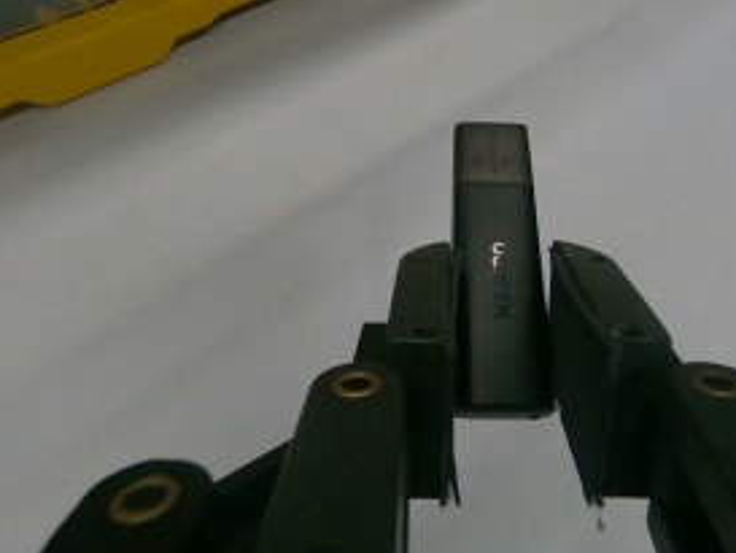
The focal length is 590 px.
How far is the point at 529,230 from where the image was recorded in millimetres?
95

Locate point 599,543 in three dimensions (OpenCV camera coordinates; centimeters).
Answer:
(6.3, 7.3, 15.5)

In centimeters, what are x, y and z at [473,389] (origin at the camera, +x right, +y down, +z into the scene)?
(1.6, 1.7, 8.5)

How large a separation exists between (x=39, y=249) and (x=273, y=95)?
106 millimetres

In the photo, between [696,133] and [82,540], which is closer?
[82,540]

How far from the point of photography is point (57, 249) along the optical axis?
0.710 feet

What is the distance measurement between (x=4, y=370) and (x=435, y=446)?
166mm

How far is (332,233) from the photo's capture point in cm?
21.4

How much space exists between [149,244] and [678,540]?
0.193m

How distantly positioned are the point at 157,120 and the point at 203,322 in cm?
9.9

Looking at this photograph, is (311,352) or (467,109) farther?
(467,109)

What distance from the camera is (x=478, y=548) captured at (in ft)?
0.514

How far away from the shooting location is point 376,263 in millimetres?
206

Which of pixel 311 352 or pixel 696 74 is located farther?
pixel 696 74

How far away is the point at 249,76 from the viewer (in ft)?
0.852

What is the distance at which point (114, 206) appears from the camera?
0.225 m

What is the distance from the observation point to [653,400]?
7.0 centimetres
